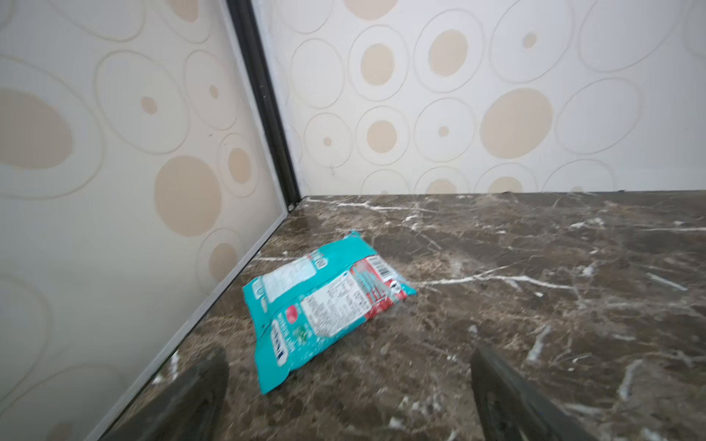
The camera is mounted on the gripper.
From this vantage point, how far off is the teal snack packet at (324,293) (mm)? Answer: 258 mm
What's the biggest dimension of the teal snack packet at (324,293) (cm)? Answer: 15.2 cm
